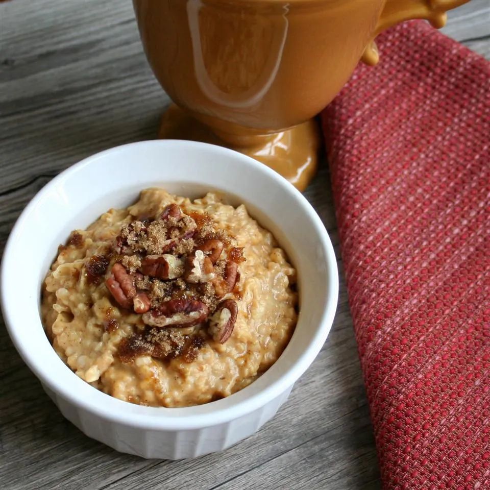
Q1. Straight-line distance, the brown sugar sprinkle @ column 173, row 279 to the chopped pecan @ column 176, row 314 (cm)?
A1. Roughly 1.6 centimeters

Q2. Do you know how wide the brown sugar sprinkle @ column 173, row 279 is (cm)?
A2. Roughly 5.4 centimeters

Q3. Planning a pinch grasp: is the oatmeal @ column 170, row 300 narrower than the 20 centimeters finger gap? Reply YES or NO.
A3. YES

Q4. what depth is the chopped pecan @ column 176, row 314 at
I need it in cm.
A4. Roughly 34.1 centimeters

